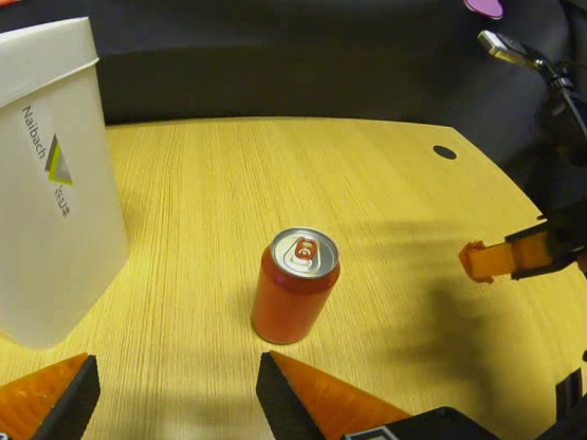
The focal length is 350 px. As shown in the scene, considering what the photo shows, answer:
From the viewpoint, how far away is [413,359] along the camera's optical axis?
0.987 ft

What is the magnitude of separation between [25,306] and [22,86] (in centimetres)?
18.6

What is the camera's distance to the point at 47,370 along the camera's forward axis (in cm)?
9.5

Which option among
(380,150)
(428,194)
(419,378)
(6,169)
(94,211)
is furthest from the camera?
(380,150)

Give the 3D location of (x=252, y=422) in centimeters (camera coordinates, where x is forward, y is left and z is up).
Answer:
(23.2, 2.0, -18.8)

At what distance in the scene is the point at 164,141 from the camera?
0.533 m

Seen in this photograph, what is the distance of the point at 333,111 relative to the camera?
62.5cm

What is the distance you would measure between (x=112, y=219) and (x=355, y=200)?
32.4cm

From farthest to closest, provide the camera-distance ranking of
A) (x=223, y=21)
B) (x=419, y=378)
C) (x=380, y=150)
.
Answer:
(x=380, y=150) → (x=223, y=21) → (x=419, y=378)

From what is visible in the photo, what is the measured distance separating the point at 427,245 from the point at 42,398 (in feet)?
1.444

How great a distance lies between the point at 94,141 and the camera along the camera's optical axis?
22.4 cm

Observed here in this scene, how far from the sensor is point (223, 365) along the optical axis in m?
0.268

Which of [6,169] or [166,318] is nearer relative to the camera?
[6,169]

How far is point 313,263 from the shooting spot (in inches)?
9.43

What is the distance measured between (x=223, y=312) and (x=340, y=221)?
0.672 feet

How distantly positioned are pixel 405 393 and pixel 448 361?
0.068 metres

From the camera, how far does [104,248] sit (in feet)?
0.909

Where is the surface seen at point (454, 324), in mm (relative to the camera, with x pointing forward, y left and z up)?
(339, -193, -126)

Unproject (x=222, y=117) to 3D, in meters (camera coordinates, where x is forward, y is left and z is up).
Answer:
(0.582, 0.120, 0.212)

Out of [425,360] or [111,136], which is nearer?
[425,360]

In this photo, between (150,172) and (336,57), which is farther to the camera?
(336,57)

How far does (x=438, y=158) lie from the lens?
62.1 cm

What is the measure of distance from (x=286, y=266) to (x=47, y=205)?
177 mm
